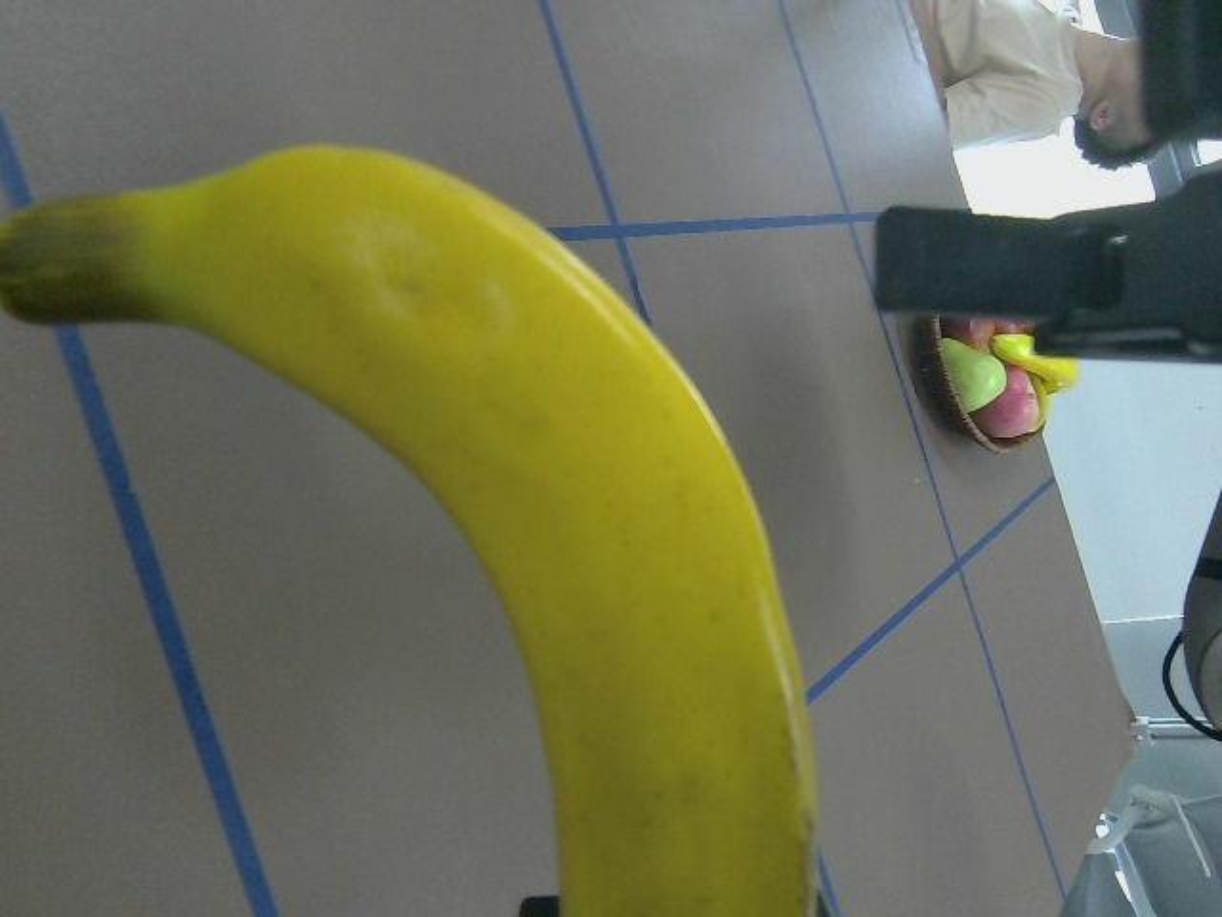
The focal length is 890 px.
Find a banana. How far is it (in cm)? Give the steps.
Location: (367, 276)
Opposite edges: (198, 179), (812, 845)
Span in the image = sqrt((812 - 198)**2 + (845 - 179)**2) = 906 px
Physical span ~ 12.8 cm
Depth = focal length * physical span / span in the image = 890 * 12.8 / 906 = 12.6 cm
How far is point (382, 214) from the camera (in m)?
0.118
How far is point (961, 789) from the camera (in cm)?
87.9
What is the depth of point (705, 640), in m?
0.113
